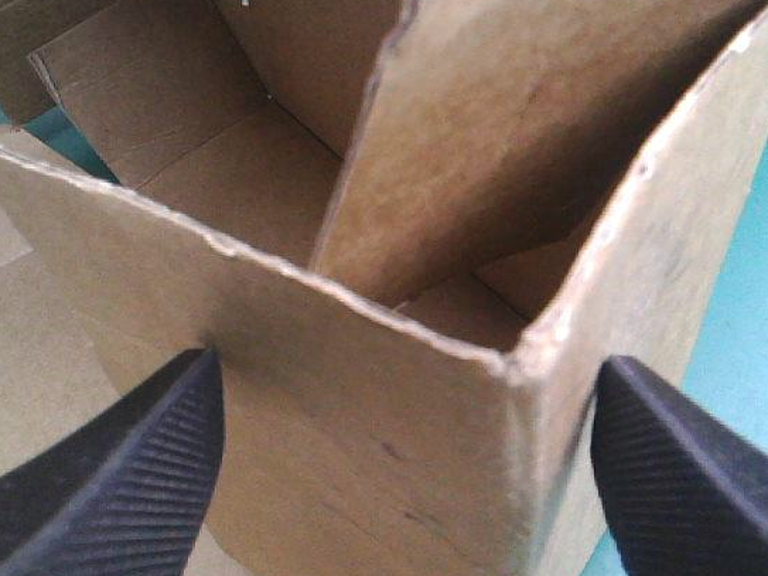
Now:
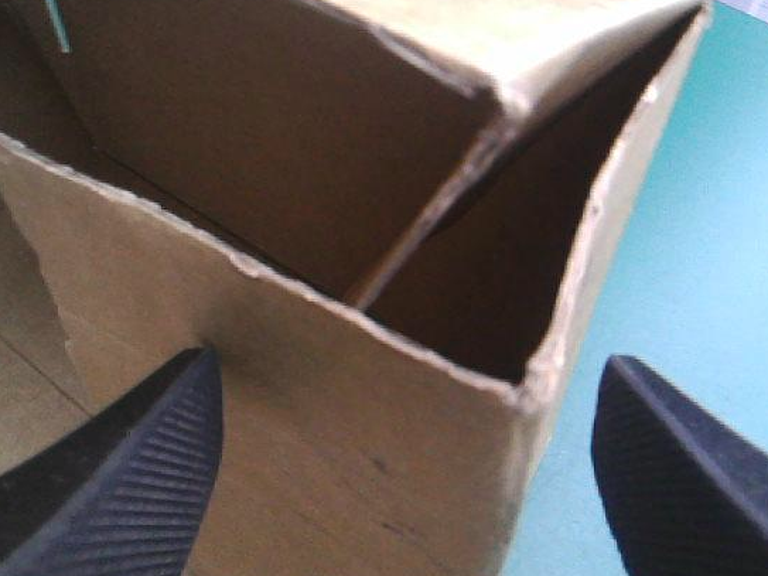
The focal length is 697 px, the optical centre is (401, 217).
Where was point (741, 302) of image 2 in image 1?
out of view
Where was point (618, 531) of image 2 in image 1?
on the gripper
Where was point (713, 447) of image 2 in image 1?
on the gripper
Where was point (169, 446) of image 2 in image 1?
on the gripper
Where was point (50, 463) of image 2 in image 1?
on the gripper
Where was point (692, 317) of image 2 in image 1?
out of view
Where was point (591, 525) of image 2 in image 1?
hidden
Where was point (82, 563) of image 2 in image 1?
on the gripper
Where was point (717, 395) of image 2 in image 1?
out of view
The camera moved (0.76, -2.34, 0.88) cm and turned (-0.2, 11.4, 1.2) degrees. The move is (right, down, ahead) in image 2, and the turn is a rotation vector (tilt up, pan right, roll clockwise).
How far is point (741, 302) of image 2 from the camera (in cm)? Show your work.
In image 1: out of view, so can't triangulate
Estimated depth ≈ 34.5 cm
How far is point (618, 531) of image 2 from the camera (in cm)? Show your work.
In image 1: it moves with the camera, so can't triangulate
Estimated depth ≈ 11.0 cm
